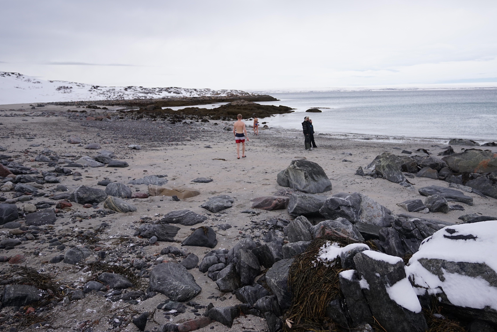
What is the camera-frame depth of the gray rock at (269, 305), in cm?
283.0
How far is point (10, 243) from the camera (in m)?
3.66
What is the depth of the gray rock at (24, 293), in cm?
295.3
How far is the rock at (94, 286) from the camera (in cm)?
315.7
